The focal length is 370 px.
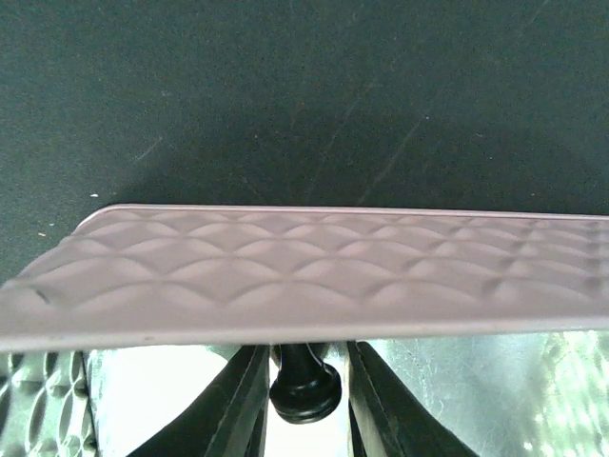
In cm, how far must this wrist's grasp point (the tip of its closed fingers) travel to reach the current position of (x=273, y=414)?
2.4

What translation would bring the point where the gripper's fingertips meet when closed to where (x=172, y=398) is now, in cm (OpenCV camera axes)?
(-3.6, 1.2, 0.3)

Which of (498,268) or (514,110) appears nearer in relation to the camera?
(498,268)

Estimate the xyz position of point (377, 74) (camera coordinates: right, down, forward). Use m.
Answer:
(0.016, -0.034, 0.082)

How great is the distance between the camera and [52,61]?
0.07 meters

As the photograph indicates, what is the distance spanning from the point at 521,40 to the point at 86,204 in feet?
0.34

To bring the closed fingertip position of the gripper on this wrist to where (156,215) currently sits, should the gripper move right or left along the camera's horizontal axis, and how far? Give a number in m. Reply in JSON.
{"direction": "left", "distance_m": 0.031}

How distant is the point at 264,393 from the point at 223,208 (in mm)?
47

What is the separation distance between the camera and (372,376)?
0.238 feet

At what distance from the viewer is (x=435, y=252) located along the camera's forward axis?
6.7cm

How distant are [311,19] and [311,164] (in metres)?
0.03

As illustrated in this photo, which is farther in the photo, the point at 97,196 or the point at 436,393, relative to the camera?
the point at 436,393

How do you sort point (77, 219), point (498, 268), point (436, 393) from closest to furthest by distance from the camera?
point (498, 268)
point (77, 219)
point (436, 393)

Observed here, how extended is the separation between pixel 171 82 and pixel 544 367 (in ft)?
0.43

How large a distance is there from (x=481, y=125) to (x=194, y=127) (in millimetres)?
67

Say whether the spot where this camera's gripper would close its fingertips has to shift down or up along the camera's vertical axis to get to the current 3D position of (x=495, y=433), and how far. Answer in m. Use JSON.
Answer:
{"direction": "down", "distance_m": 0.033}

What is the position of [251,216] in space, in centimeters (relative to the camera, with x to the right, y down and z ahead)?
(-1.2, -0.3, 8.1)

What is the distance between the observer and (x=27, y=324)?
0.04 metres

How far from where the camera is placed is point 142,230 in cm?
6.7

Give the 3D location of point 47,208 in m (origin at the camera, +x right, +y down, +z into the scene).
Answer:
(-0.057, -0.005, 0.082)

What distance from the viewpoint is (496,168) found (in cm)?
9.3

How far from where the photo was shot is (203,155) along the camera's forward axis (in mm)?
83

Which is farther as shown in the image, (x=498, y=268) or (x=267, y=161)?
(x=267, y=161)

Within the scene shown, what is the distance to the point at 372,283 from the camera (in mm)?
54

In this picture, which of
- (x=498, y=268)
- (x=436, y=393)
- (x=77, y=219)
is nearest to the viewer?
(x=498, y=268)

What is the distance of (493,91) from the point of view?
87mm

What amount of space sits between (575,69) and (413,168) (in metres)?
0.04
